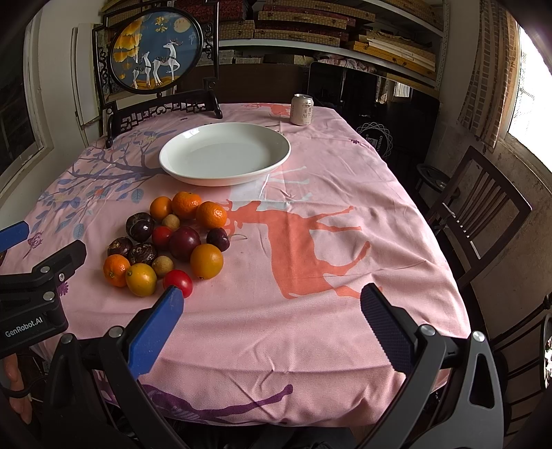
What is the distance between the point at 313,225 and the point at 327,131, measured point to point? I need it in centimeters. Number only.

37.6

How far is the point at 327,131 from where the picture was taken? I need it in centimeters. Number only.

54.0

Depth of the point at 313,225 from the viewer? I need it in centimeters. Number only.

28.8

Which is farther from the spot the photo was taken from, the point at 143,306 or the point at 267,176?

point at 267,176

What is the distance between the camera and the point at 277,47? I need it in centimeters. Number only.

105.6

What's the range from the camera to the point at 281,333? I need it in centimeters. Number only.

17.9

